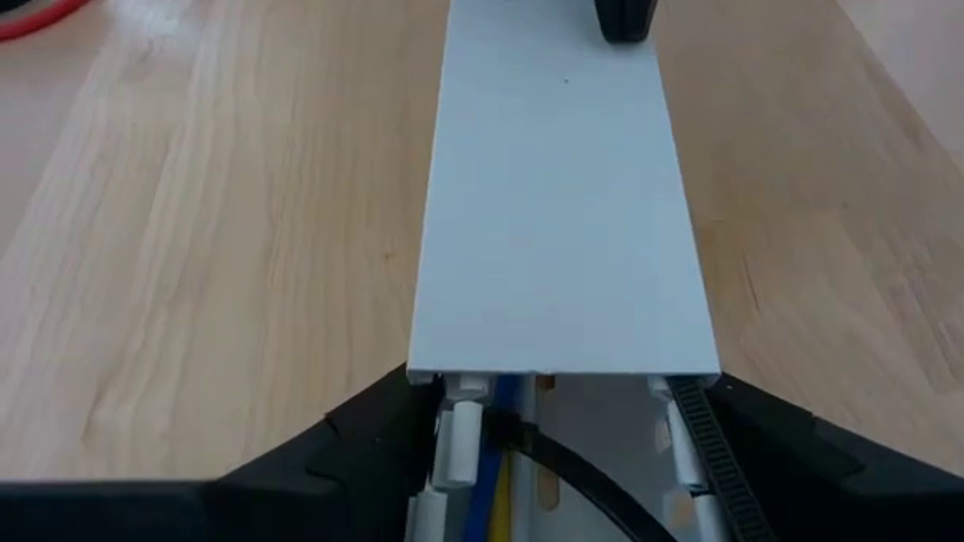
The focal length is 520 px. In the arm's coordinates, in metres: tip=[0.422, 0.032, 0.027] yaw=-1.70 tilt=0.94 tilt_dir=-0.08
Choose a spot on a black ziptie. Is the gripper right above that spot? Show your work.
Black ziptie: at (595, 480)
Spot straight below the gripper: (559, 374)
Offset right in the image ≈ 0.006 m
Offset up in the image ≈ -0.020 m
Image right, in the arm's axes = (cos(yaw), sin(yaw)) = (cos(-1.70), sin(-1.70)) = (-0.129, -0.992)
Image up, in the arm's axes = (-sin(yaw), cos(yaw)) = (0.992, -0.129)
Move = offset right · image right + offset up · image up = 0.006 · (-0.129, -0.992) + (-0.020) · (0.992, -0.129) = (-0.021, -0.003) m
New position = tip + move = (0.422, 0.032) + (-0.021, -0.003) = (0.401, 0.029) m
Length of the move = √((-0.021)² + (-0.003)²) = 0.021 m
Lined up (within 0.02 m)? 0.021 ≥ 0.02, so no
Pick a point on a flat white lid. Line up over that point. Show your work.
Flat white lid: at (554, 202)
Spot straight below the gripper: (559, 374)
Offset right in the image ≈ 0.000 m
Offset up in the image ≈ 0.024 m
Image right, in the arm's axes = (cos(yaw), sin(yaw)) = (cos(-1.70), sin(-1.70)) = (-0.129, -0.992)
Image up, in the arm's axes = (-sin(yaw), cos(yaw)) = (0.992, -0.129)
Move = offset right · image right + offset up · image up = 0.000 · (-0.129, -0.992) + 0.024 · (0.992, -0.129) = (0.024, -0.003) m
New position = tip + move = (0.422, 0.032) + (0.024, -0.003) = (0.446, 0.029) m
Length of the move = √(0.024² + (-0.003)²) = 0.024 m
Lined up already (within 0.02 m)? 0.024 ≥ 0.02, so no
